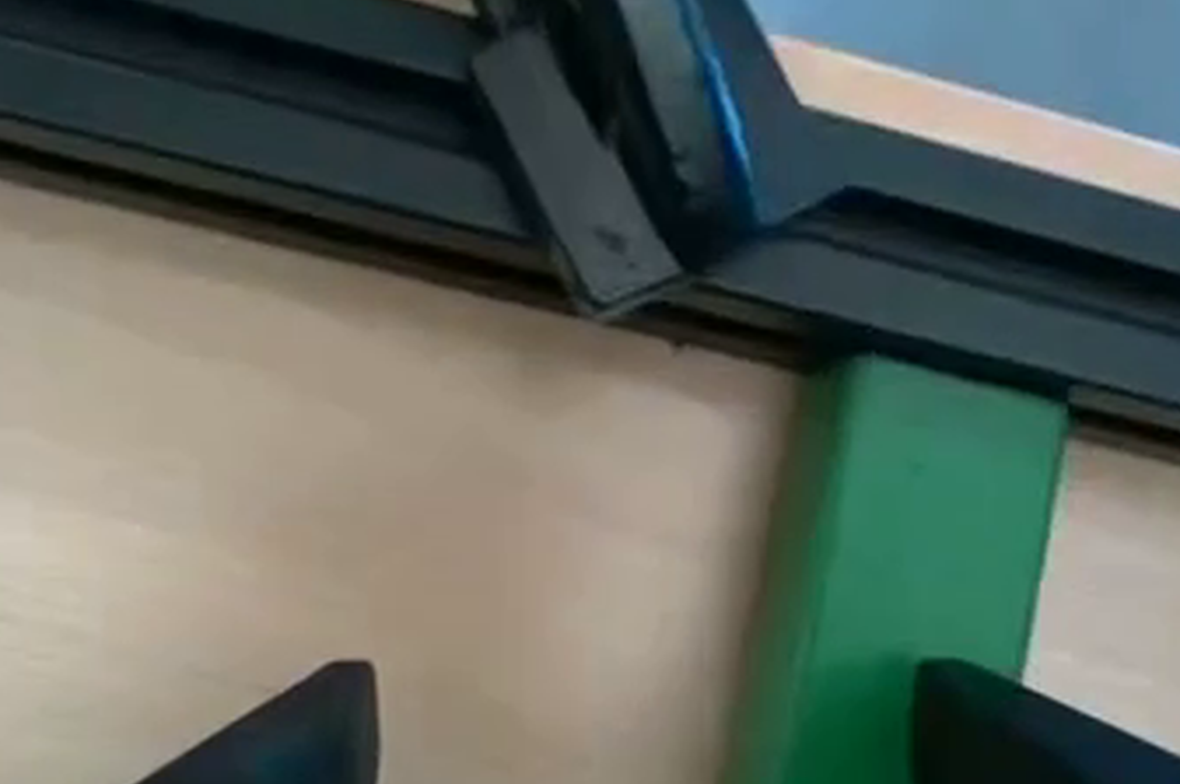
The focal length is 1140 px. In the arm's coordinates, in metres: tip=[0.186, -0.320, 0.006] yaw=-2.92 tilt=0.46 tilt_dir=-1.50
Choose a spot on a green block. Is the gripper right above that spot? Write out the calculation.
Green block: pixel (859, 740)
Going straight down, the gripper lands at: (621, 714)
Offset right in the picture ≈ 0.021 m
Offset up in the picture ≈ -0.002 m
Picture right, in the arm's axes = (cos(yaw), sin(yaw)) = (cos(-2.92), sin(-2.92)) = (-0.976, -0.220)
Picture up, in the arm's axes = (-sin(yaw), cos(yaw)) = (0.220, -0.976)
Move = offset right × picture right + offset up × picture up = 0.021 × (-0.976, -0.220) + (-0.002) × (0.220, -0.976) = (-0.021, -0.003) m
New position = tip + move = (0.186, -0.320) + (-0.021, -0.003) = (0.165, -0.323) m
Length of the move = √((-0.021)² + (-0.003)²) = 0.021 m
Lined up (within 0.02 m)? 0.021 ≥ 0.02, so no
